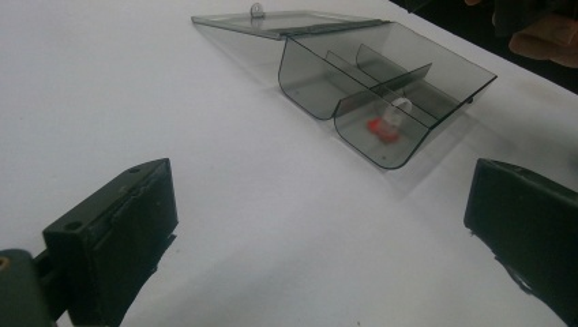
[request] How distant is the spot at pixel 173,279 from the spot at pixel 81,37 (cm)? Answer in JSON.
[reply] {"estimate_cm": 21.3}
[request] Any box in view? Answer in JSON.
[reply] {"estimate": true}
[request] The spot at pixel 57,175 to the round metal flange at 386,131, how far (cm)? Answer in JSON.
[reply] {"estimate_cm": null}
